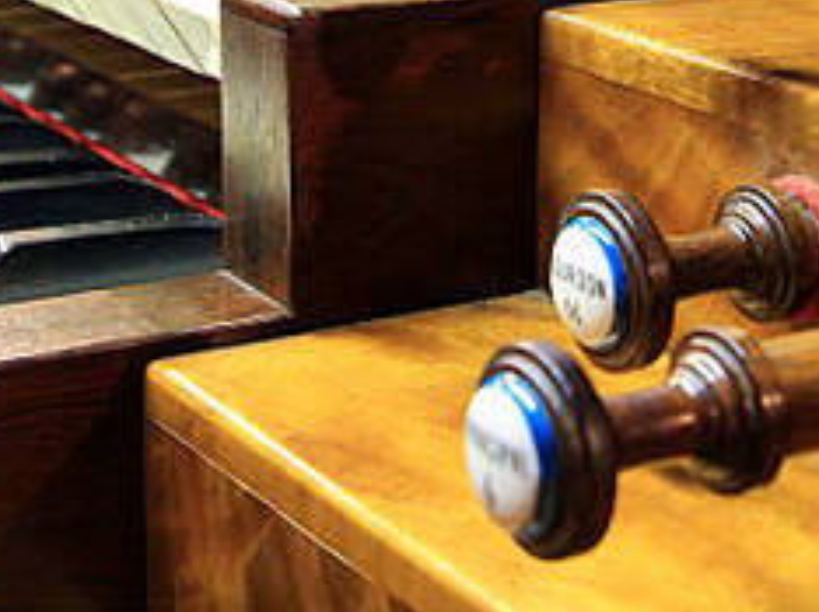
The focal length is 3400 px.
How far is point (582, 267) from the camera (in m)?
0.676
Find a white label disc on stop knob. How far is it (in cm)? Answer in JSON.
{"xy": [509, 449], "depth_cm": 60.9}
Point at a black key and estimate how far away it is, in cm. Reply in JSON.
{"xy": [22, 211], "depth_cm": 86.1}
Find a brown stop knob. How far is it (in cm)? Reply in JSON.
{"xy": [754, 403], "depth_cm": 61.1}
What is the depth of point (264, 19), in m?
0.785
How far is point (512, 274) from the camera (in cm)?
81.4
